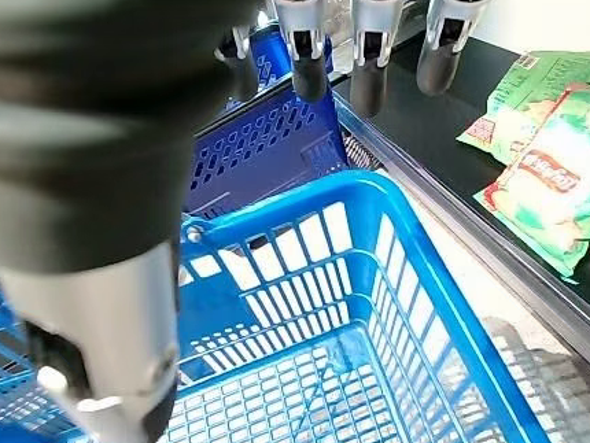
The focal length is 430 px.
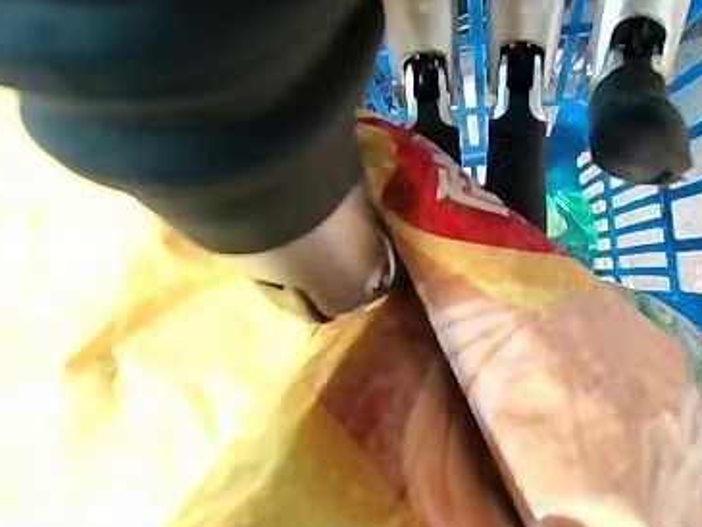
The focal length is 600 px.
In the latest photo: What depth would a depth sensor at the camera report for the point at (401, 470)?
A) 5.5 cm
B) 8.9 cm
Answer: B
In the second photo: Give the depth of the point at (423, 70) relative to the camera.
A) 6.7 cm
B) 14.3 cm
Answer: B
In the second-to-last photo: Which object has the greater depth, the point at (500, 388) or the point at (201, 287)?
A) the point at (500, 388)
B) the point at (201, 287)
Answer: B
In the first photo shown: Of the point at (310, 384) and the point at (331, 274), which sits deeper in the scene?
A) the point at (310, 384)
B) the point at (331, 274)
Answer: A
